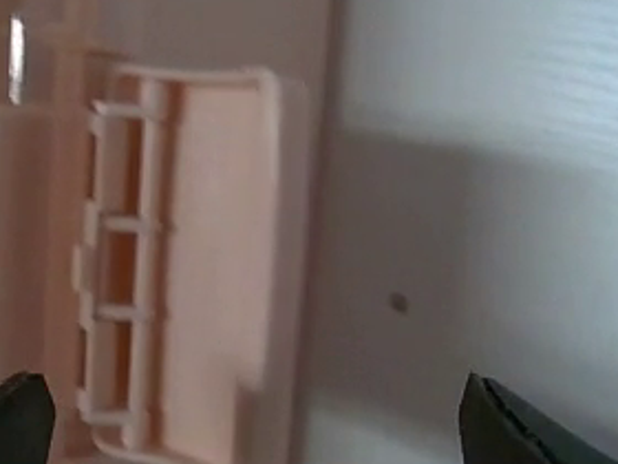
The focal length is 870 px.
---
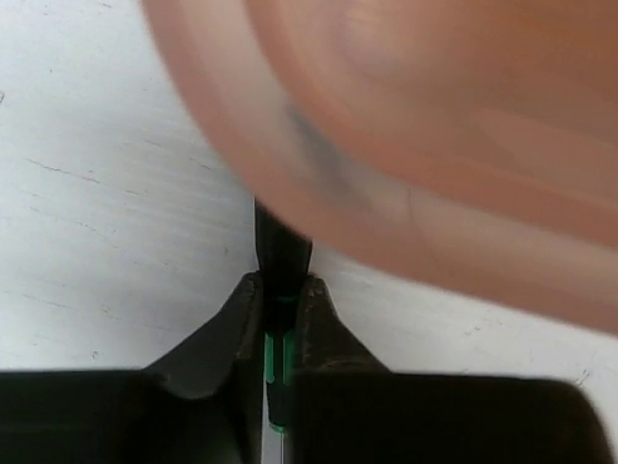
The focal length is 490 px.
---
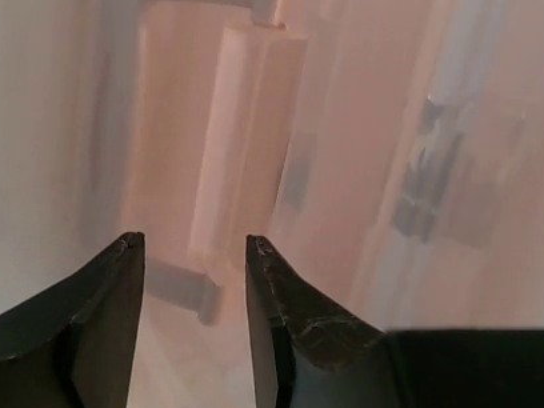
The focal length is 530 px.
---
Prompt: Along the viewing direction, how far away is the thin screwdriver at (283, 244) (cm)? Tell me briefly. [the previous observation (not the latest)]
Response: The estimated depth of the thin screwdriver at (283, 244) from the camera is 13.8 cm.

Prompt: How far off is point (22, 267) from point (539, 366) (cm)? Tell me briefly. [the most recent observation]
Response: Taking depth into account, point (539, 366) and point (22, 267) are 28.4 cm apart.

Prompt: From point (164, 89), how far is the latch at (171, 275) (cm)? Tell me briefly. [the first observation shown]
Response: The direct distance between point (164, 89) and the latch at (171, 275) works out to 4.0 cm.

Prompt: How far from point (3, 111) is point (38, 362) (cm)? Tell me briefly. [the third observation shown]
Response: From point (38, 362) to point (3, 111) it is 19.7 cm.

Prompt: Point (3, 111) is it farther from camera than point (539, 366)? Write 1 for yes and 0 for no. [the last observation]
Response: 1

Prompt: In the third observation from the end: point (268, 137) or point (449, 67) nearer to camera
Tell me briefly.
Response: Checking point (268, 137) against point (449, 67), the one with less depth is point (268, 137).

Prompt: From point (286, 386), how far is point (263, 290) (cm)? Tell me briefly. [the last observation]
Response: The straight-line distance between point (286, 386) and point (263, 290) is 3.0 cm.

